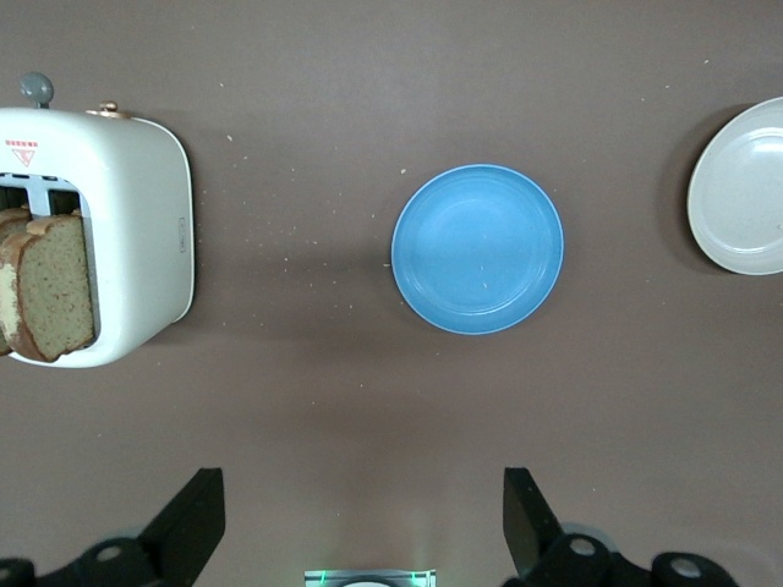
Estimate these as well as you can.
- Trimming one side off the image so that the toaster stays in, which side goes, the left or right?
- right
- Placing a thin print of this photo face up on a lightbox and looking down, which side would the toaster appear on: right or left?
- left
